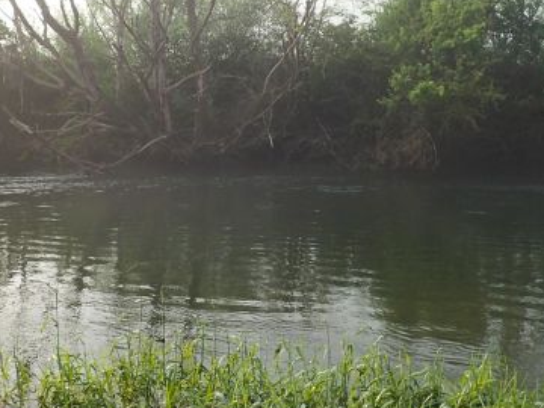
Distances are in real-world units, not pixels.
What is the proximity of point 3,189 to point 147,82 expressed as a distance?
4852 mm

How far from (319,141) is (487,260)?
1493 centimetres

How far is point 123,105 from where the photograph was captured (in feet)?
75.9

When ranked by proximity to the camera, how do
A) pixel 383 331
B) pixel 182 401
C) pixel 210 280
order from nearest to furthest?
pixel 182 401
pixel 383 331
pixel 210 280

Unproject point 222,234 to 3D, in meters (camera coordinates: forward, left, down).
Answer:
(15.49, 0.92, 0.57)

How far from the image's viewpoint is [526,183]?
78.4 feet

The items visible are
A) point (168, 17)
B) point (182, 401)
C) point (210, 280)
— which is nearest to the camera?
point (182, 401)

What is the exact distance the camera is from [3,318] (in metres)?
9.16

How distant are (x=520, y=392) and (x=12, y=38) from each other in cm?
2443

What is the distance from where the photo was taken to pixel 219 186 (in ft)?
76.6

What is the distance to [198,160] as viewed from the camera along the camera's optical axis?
26.9m

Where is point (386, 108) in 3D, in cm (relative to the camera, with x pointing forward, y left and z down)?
(2636, -355, -302)

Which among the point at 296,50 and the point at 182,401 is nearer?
the point at 182,401

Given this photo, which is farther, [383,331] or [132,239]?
[132,239]

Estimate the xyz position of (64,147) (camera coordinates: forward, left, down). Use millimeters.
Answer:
(26012, 6610, -1796)

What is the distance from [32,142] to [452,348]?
20.3 m

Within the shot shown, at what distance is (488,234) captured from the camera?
50.9 ft

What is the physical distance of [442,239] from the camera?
1503 centimetres

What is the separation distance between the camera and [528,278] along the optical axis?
38.7 ft

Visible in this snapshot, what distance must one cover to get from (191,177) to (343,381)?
19729 mm

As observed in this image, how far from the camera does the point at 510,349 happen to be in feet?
27.5

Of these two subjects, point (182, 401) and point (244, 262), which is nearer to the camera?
point (182, 401)

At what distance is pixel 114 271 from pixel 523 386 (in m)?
6.85
